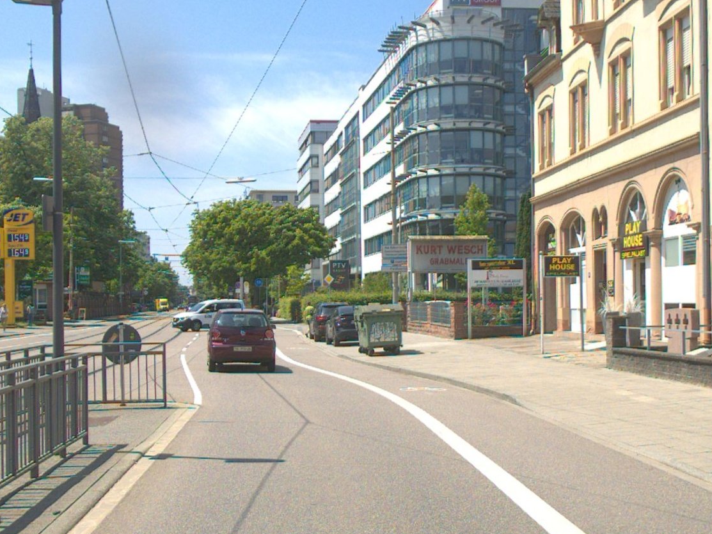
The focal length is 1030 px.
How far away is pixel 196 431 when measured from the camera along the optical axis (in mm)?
12131

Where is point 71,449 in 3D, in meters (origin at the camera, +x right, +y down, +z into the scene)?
(-2.93, 1.79, 10.52)

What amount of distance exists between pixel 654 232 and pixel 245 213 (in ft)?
181

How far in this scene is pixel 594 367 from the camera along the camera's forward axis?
2131 centimetres

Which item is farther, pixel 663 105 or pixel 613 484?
pixel 663 105

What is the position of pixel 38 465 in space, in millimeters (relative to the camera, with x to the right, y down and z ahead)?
(-2794, 1669, 8981)

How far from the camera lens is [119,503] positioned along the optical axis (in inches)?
304

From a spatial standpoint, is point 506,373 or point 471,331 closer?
point 506,373

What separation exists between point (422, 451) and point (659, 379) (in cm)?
861

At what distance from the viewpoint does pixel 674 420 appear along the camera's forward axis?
1316 cm

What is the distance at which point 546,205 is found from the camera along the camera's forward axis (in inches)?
1491

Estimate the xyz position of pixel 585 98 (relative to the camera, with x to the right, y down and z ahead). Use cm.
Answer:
(739, -519, 3381)

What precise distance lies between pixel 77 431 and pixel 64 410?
65cm

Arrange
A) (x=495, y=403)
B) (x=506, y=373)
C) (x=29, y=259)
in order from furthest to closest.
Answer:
1. (x=29, y=259)
2. (x=506, y=373)
3. (x=495, y=403)

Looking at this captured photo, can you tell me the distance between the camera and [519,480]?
901 centimetres

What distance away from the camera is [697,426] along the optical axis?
1242 centimetres

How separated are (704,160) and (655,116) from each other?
3.35 m

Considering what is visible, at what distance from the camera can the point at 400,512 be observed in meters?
7.49

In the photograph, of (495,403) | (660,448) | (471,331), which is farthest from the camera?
(471,331)

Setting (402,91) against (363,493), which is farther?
(402,91)

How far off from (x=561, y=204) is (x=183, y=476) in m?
28.6

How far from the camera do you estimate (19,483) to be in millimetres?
8430

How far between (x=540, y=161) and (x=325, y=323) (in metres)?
12.7
